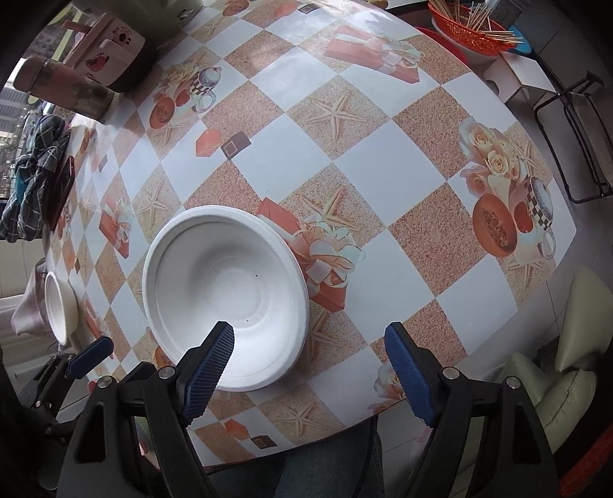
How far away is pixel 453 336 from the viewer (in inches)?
6.01

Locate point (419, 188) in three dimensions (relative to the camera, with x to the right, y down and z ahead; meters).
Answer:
(0.080, -0.052, 0.153)

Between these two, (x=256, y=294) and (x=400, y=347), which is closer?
(x=400, y=347)

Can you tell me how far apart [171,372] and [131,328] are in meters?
0.22

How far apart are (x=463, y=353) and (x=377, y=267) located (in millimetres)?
104

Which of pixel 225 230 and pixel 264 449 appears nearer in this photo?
pixel 225 230

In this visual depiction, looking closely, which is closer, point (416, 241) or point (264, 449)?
point (416, 241)

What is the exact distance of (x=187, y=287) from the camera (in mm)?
173

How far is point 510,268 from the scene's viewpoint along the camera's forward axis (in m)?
0.14

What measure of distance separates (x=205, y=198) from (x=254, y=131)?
71 millimetres

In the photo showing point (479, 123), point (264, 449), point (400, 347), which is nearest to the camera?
point (400, 347)

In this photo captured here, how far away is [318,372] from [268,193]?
0.15m

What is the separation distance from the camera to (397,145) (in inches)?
6.04

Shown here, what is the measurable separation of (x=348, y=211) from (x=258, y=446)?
249 mm

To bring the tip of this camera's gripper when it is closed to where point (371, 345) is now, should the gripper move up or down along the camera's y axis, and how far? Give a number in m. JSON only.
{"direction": "down", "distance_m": 0.028}

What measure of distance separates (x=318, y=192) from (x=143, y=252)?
18.8 cm

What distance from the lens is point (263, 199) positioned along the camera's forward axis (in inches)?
6.94

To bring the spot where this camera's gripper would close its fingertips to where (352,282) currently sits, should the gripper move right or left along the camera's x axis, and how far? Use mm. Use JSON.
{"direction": "right", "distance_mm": 30}

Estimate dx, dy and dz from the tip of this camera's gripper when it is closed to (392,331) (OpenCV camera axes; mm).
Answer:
(37, -4, -29)

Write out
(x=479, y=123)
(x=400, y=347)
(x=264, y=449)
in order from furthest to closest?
(x=264, y=449)
(x=479, y=123)
(x=400, y=347)

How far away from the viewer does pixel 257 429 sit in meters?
0.19

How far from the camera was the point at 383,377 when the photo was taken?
0.17 metres

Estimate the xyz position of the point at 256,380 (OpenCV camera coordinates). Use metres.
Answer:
(-0.035, 0.081, 0.142)

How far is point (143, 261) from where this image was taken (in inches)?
8.09

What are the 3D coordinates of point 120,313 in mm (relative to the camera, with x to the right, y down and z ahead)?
(-233, 66, 221)

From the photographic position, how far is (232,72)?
6.94 inches

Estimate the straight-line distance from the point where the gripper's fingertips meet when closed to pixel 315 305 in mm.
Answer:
44
